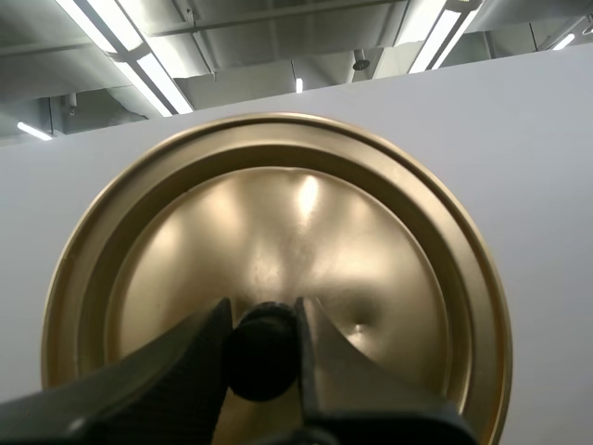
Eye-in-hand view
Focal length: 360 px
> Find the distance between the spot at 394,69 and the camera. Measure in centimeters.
about 323.2 cm
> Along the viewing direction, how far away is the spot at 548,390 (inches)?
about 17.4 in
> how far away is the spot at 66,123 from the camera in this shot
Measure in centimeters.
about 336.6 cm
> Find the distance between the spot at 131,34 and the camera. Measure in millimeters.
about 1959 mm
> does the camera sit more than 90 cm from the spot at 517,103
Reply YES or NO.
NO
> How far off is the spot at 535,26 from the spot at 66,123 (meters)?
about 4.641 m
